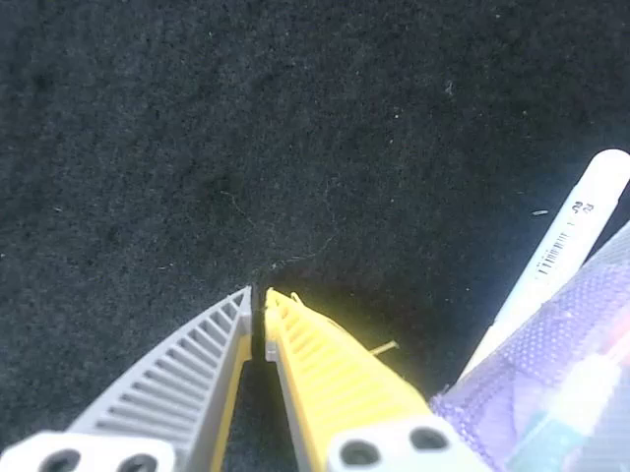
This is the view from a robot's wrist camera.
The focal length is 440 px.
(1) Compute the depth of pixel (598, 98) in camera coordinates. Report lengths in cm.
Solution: 16.3 centimetres
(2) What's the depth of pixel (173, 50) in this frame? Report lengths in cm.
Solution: 17.5 centimetres
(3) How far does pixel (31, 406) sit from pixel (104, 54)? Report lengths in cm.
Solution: 13.4 centimetres
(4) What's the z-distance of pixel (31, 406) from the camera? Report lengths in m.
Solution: 0.158 metres
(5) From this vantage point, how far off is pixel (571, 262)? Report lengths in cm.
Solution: 15.1 centimetres
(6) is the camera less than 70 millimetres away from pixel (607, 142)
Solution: no
